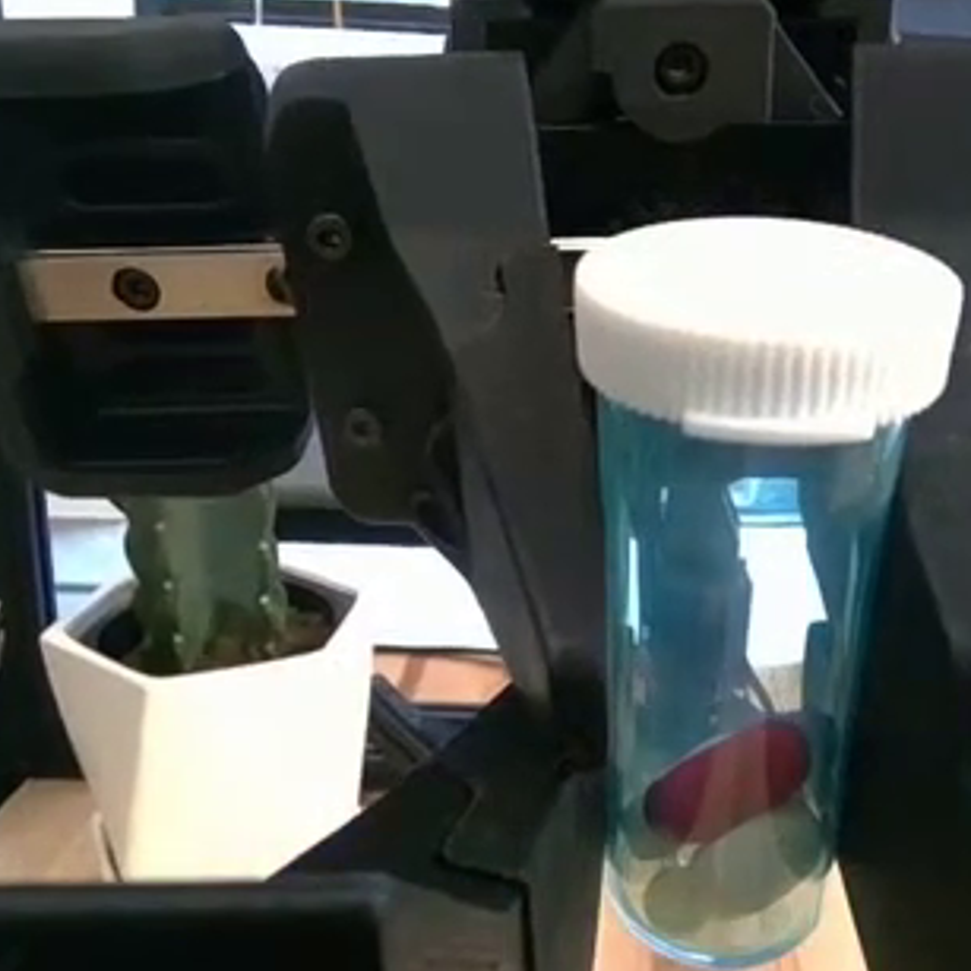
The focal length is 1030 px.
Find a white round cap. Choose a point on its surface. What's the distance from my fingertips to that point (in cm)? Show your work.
Where the fingertips would meet: pixel (725, 665), depth: about 10.9 cm
White round cap: pixel (763, 321), depth: about 6.9 cm
Ahead = object depth - fingertip depth = 6.9 - 10.9 = -4.0 cm
Right of the fingertips: about -0.1 cm
Down from the fingertips: about -3.0 cm
Total distance = sqrt(ahead^2 + right^2 + down^2) = sqrt((-4.0)^2 + (-0.1)^2 + (-3.0)^2) = 5.0 cm
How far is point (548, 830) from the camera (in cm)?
6.6
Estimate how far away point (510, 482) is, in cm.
9.6
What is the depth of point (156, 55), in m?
0.124
